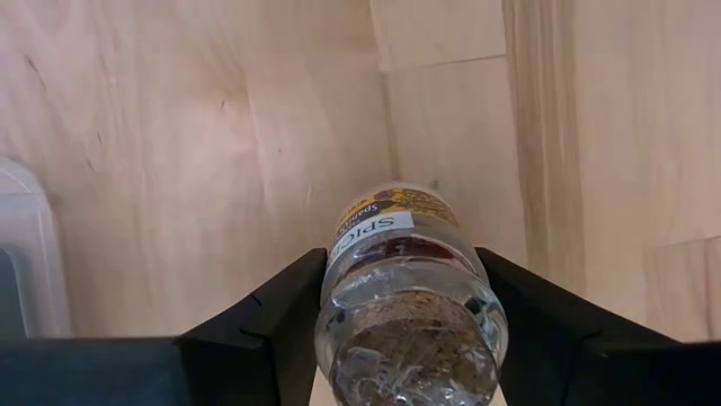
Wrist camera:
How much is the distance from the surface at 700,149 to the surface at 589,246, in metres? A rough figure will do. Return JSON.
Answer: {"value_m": 0.06}
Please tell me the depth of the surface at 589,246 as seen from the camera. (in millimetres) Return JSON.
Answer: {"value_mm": 139}
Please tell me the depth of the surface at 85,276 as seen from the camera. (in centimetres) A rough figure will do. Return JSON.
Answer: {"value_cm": 13}
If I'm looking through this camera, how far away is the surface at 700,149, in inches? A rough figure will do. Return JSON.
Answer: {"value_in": 5}
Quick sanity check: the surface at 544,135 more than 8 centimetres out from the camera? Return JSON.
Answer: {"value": true}
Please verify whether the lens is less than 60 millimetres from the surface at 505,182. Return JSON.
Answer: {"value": false}
